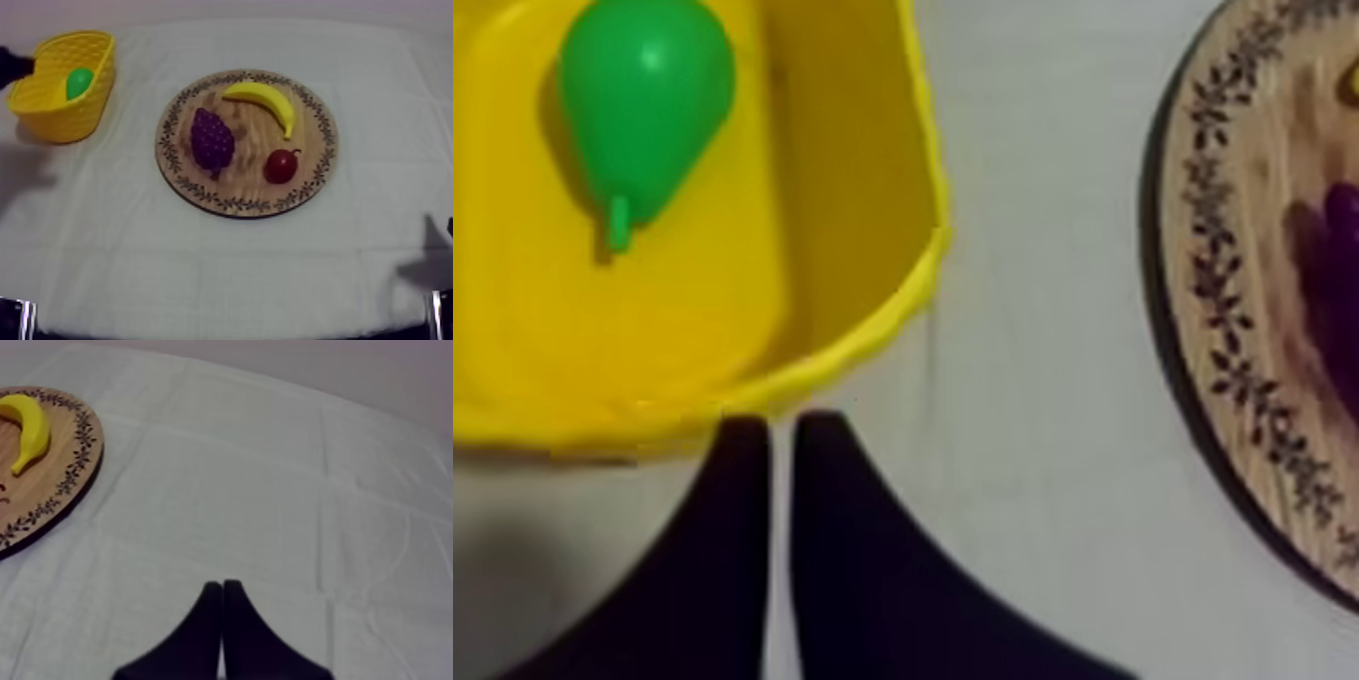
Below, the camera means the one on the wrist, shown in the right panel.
A grasp on the pear at (641, 88) requires a jaw opening of about 6.0 cm.
The depth of the pear at (641, 88) is 35.6 cm.
